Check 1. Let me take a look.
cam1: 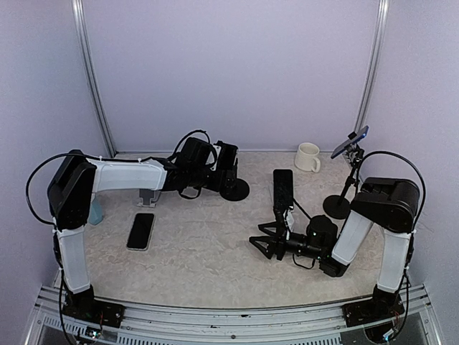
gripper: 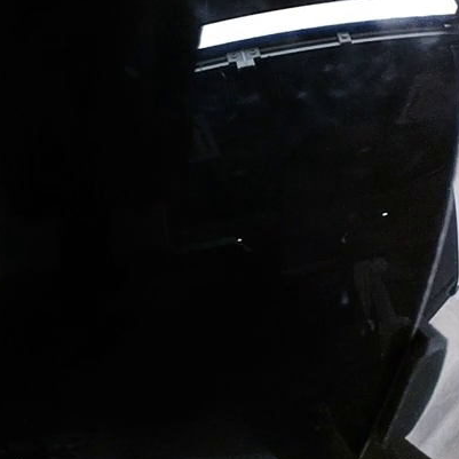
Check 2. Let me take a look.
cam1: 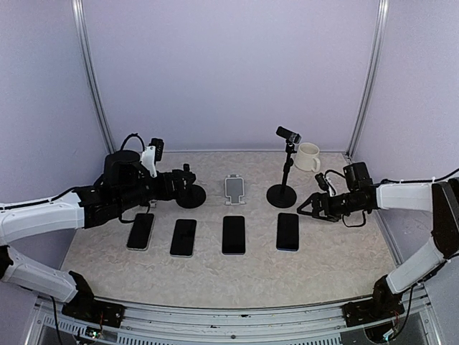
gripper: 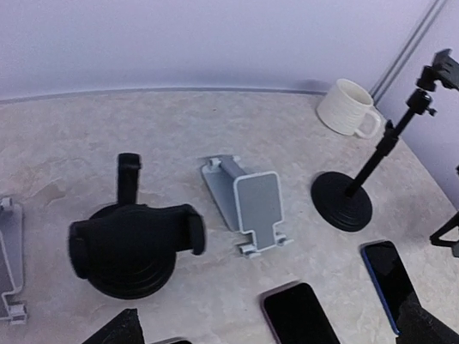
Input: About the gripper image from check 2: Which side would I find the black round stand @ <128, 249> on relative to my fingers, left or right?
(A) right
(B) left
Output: B
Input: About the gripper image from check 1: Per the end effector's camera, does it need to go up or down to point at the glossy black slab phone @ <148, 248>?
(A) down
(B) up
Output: B
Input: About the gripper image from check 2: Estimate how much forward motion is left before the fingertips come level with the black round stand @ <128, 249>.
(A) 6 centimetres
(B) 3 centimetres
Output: A
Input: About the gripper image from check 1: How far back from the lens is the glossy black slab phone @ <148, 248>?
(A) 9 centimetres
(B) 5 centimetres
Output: B
